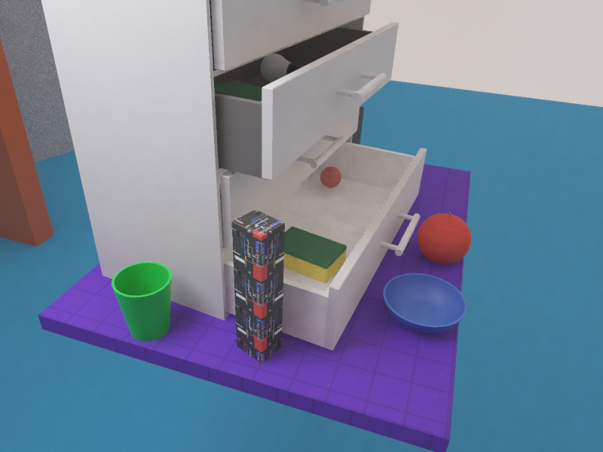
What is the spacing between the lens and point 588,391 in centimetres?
165.0

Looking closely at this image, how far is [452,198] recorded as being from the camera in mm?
976

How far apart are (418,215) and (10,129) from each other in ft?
6.08

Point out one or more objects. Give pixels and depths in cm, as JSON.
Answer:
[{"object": "bulb", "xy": [277, 67], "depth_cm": 79.9}, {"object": "box", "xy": [258, 283], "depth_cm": 52.4}, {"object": "sponge", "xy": [313, 255], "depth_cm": 71.4}, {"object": "bowl", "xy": [424, 302], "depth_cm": 69.2}]

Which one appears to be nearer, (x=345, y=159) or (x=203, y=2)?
(x=203, y=2)

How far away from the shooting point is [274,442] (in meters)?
1.44

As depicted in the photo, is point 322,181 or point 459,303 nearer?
point 459,303

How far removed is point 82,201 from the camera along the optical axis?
102.54 inches

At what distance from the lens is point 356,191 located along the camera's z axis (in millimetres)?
965

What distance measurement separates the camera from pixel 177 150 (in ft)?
1.78

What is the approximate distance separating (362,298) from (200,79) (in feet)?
1.26

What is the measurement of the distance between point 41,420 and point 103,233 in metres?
1.11

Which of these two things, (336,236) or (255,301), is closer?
(255,301)

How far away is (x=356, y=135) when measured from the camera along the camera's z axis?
250.3 centimetres

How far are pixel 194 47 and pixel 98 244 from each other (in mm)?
349

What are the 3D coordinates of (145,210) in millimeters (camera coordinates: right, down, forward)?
(-197, -20, 611)

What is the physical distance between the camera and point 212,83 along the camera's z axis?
0.48m

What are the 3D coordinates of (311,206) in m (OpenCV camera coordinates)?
(0.019, -0.038, 0.908)
